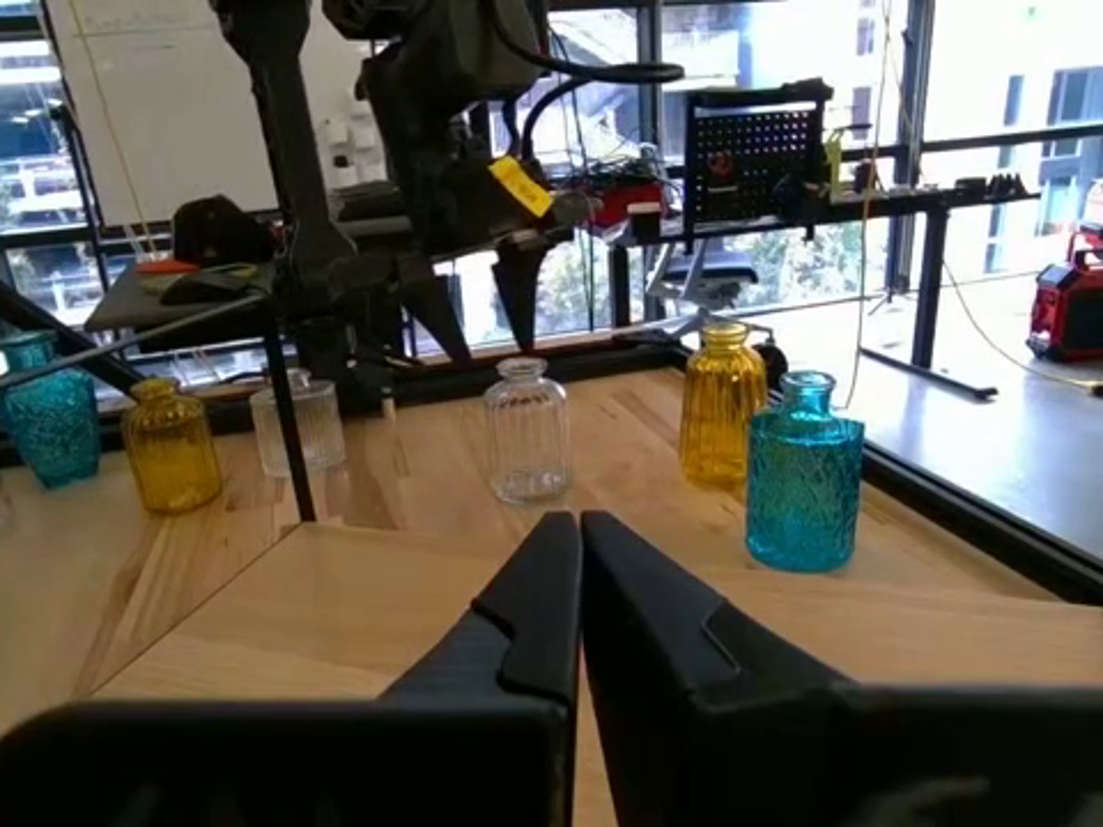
### Which side of the amber vase at (727, 391), right or left from the camera's view, can a gripper come in from sideways with no risk of bumping the small vase at (522, 400)?
Right

### To close the gap between the small vase at (522, 400) and the amber vase at (727, 391) by moving only the amber vase at (727, 391), which way should the arm slide it in the image, left or right?
Left

